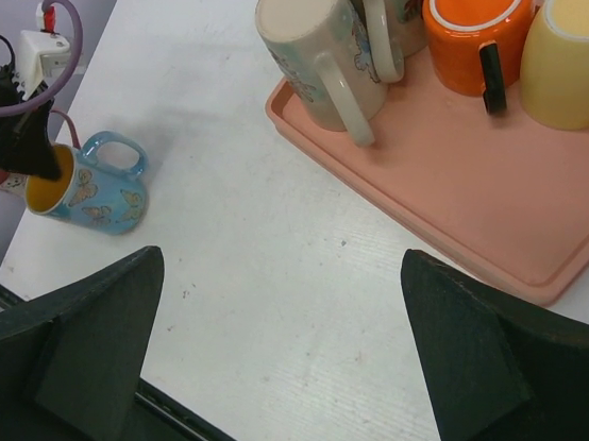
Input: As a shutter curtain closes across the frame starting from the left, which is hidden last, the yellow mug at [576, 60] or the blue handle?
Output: the yellow mug
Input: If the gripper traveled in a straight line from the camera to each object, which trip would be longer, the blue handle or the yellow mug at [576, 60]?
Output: the blue handle
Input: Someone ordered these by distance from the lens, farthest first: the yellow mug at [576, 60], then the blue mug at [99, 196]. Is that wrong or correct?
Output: wrong
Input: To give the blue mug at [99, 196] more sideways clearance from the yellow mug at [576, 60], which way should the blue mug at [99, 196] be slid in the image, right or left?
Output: left
